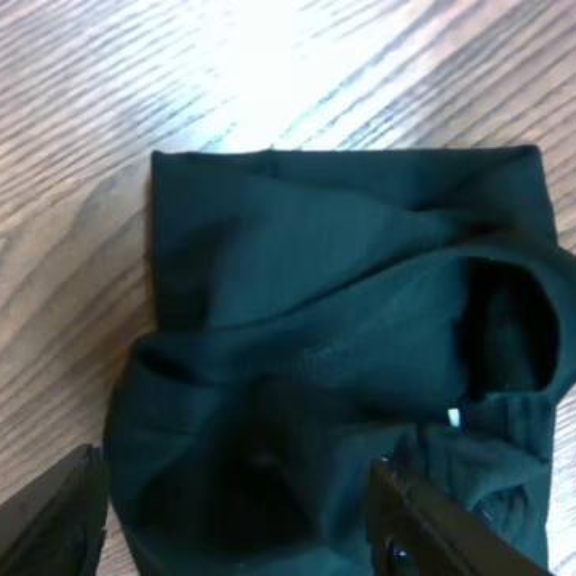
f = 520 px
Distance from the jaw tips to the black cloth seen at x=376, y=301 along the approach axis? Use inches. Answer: 4.1
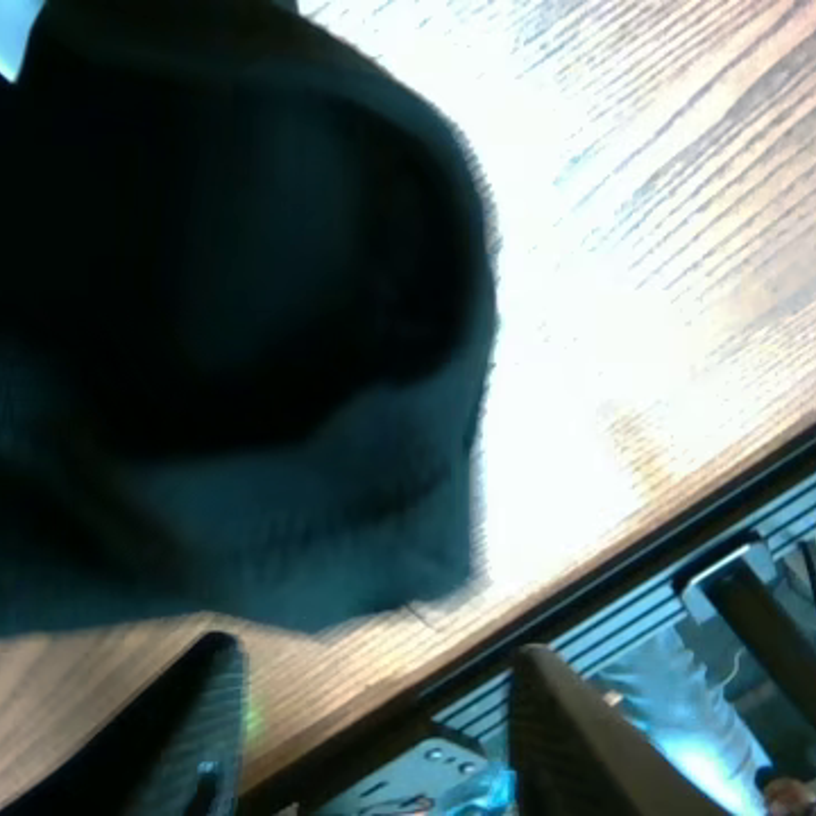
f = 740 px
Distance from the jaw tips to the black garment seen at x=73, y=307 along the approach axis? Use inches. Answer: 3.2
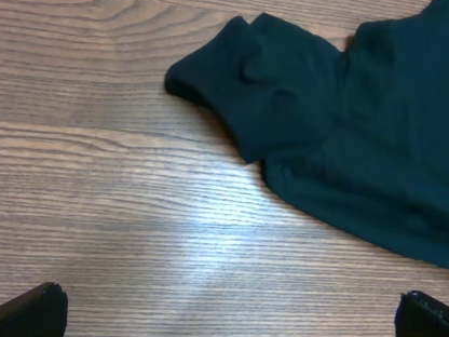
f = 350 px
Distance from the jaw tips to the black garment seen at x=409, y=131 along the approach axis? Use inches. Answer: 9.6
